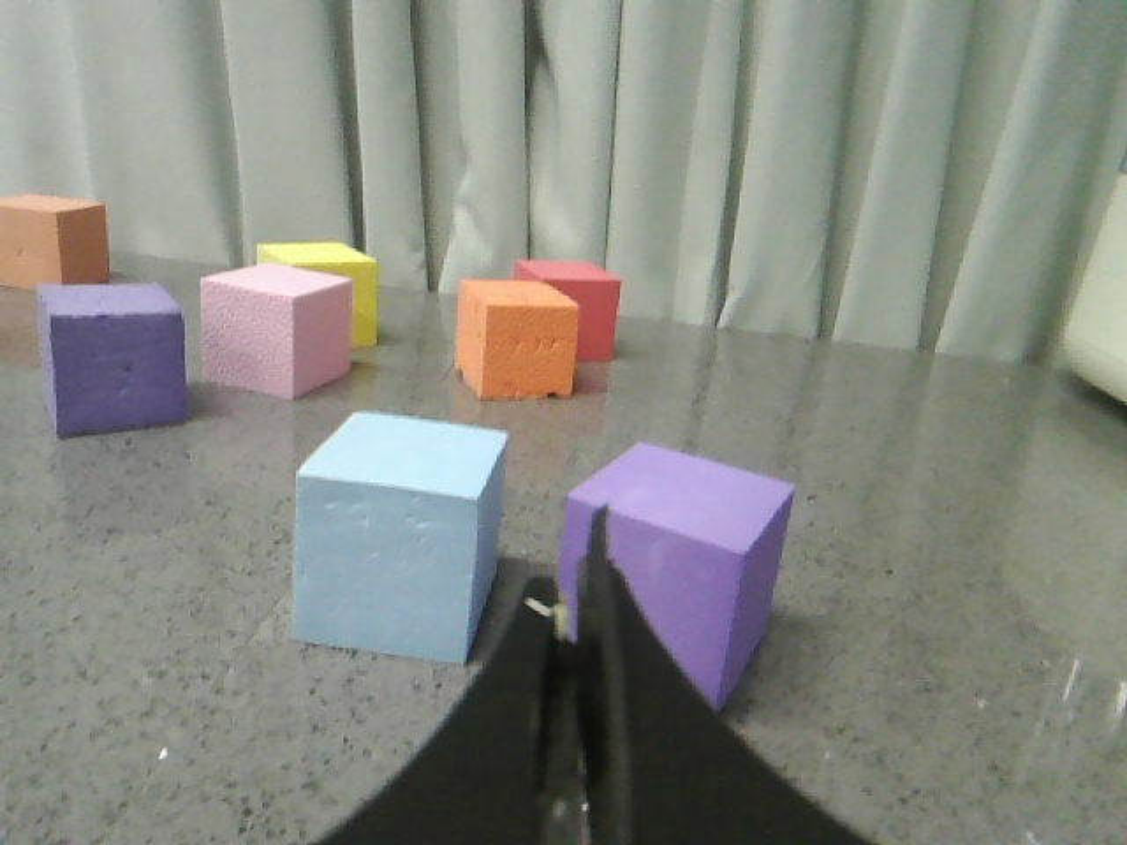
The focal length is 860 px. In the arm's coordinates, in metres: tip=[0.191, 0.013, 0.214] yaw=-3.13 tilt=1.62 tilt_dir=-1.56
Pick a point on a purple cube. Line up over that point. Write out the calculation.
Purple cube: pixel (111, 338)
Where the gripper would land: (580, 640)
Gap right in the picture ≈ -0.215 m
Gap up in the picture ≈ 0.304 m
Picture right, in the arm's axes = (cos(yaw), sin(yaw)) = (cos(-3.13), sin(-3.13)) = (-1.000, -0.012)
Picture up, in the arm's axes = (-sin(yaw), cos(yaw)) = (0.012, -1.000)
Move = gap right × picture right + gap up × picture up = -0.215 × (-1.000, -0.012) + 0.304 × (0.012, -1.000) = (0.219, -0.301) m
Target = tip + move = (0.191, 0.013) + (0.219, -0.301) = (0.410, -0.288) m
Distance to move = √(0.219² + (-0.301)²) = 0.372 m
Lined up before the move (within 0.02 m)? 0.372 ≥ 0.02, so no
